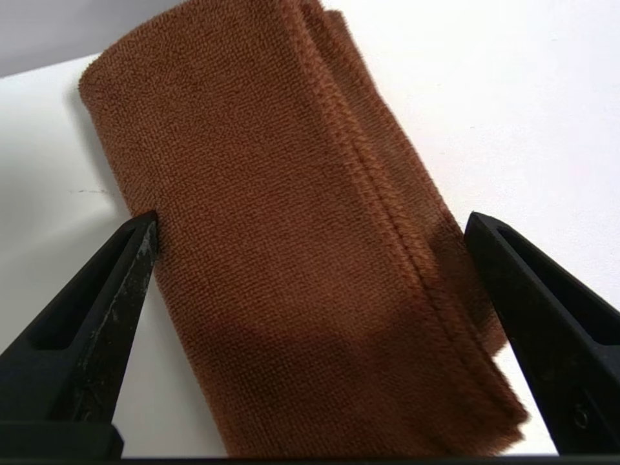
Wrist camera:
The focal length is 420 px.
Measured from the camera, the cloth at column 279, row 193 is 4.7 inches away.
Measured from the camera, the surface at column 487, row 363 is 4.5 inches away.
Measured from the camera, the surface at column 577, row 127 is 7.9 inches away.
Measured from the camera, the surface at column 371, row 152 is 5.1 inches away.
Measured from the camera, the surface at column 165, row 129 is 4.8 inches away.
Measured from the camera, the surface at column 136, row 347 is 5.5 inches away.
